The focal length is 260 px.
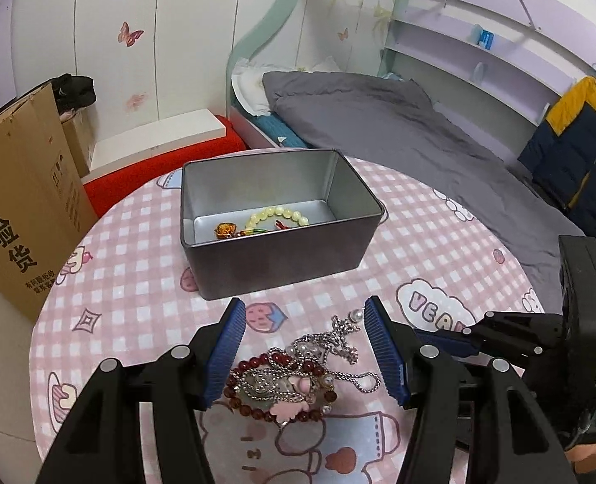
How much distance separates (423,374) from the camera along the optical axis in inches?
2.63

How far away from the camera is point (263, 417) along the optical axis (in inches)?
5.18

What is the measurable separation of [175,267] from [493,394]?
0.746ft

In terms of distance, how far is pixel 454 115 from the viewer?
4.230 feet

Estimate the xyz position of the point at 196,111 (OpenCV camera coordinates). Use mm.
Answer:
(-534, -673, 1152)

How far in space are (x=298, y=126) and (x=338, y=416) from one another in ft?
3.183

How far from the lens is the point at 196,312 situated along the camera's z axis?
0.184 meters

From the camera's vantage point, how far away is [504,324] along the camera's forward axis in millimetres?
143

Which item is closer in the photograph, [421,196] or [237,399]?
[237,399]

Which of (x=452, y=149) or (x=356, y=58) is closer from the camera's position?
(x=452, y=149)

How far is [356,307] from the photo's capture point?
0.203 m

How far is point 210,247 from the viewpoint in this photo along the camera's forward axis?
147 millimetres

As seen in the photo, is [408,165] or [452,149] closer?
[408,165]

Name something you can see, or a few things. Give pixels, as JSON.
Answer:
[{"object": "pale-yellow bead bracelet", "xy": [281, 217]}]

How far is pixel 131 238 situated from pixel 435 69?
73.31 inches

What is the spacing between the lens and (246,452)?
0.122 metres

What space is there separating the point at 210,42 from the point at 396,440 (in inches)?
56.87

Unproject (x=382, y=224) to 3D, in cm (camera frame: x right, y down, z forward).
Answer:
(9.2, -1.9, 27.2)
